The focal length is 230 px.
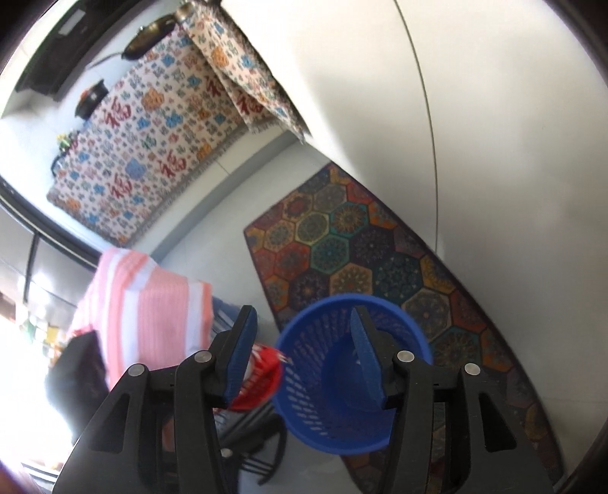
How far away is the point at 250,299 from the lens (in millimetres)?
750

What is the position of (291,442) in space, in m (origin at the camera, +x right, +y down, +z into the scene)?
(-0.027, 0.506, 0.465)

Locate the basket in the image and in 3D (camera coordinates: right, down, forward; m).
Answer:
(315, 399), at (0.026, 0.288, 0.387)

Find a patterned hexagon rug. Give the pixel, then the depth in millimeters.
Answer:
(364, 258), 631 millimeters

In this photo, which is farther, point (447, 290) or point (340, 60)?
point (447, 290)

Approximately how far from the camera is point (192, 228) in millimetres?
1114

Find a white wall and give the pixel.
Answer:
(493, 152)

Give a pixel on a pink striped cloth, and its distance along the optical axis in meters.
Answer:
(152, 300), 0.286 meters

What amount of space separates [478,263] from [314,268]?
468 mm

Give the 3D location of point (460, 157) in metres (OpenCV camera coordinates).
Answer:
(0.171, -0.100, 0.195)

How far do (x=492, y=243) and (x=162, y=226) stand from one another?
1225mm

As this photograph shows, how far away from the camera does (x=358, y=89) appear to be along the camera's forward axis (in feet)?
0.894

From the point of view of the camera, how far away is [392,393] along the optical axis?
0.061m

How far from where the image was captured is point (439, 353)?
42.3 cm

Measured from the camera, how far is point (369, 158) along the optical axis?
1.458 ft

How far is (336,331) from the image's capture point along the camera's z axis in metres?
0.453

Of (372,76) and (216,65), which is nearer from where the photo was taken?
(372,76)

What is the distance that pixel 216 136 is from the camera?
851 mm

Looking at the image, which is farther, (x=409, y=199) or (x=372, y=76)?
(x=409, y=199)

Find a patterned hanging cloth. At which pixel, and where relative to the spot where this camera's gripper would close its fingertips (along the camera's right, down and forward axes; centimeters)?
(152, 133), offset (-58.8, -49.7, 57.2)

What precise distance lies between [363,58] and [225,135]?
2.672 ft

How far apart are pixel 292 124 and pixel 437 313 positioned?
68.6cm
